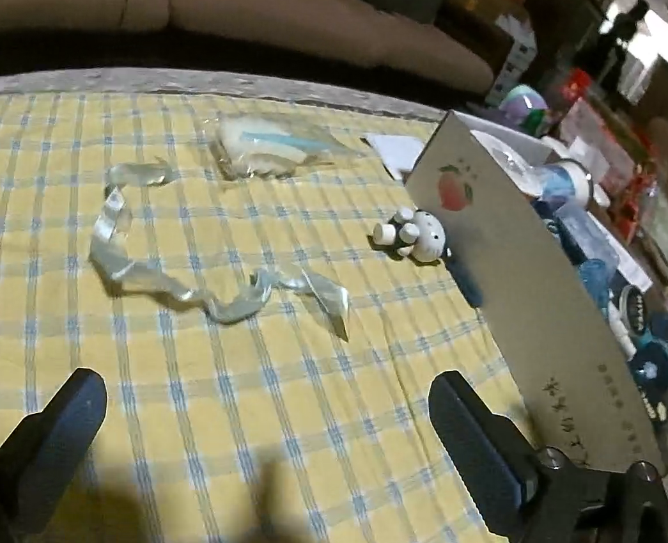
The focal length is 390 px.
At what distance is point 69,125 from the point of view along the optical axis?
284 millimetres

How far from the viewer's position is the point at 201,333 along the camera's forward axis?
23.1 cm

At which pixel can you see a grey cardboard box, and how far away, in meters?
(520,258), 0.322 meters

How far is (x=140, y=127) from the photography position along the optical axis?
1.033 feet

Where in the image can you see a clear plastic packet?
(270,147)

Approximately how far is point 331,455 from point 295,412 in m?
0.035

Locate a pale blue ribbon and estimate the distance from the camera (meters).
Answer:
[167, 272], 0.245 meters

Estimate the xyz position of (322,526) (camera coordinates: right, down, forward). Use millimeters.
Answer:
(-1, 143, 190)

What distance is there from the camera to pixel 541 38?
1800 mm

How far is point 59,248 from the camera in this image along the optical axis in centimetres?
21.6

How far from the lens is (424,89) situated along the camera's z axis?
1.217 metres

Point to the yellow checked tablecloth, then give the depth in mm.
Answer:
[155,457], 175 mm

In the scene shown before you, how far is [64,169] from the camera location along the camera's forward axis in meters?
0.255

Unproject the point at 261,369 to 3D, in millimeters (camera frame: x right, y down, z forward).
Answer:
(-43, 60, 234)

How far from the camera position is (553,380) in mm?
294

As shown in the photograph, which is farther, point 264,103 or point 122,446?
point 264,103

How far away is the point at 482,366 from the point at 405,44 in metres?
1.091

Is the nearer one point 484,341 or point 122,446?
point 122,446

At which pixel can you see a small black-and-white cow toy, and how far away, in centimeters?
(417,236), 34.3 centimeters

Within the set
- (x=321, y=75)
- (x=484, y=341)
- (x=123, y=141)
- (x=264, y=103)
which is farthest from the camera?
(x=321, y=75)

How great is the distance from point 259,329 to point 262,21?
2.788 ft

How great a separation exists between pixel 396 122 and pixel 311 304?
37.2 centimetres
